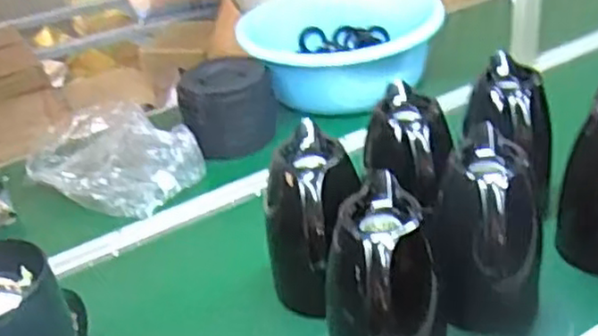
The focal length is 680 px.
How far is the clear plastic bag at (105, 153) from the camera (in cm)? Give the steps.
Edge pixels: (25, 164), (205, 163)
True span ≈ 29.2 cm
Span in pixels = √((205 − 25)² + (164 − 163)²) = 180 px
Depth = focal length × true span / span in pixels = 680 × 29.2 / 180 = 110.3 cm
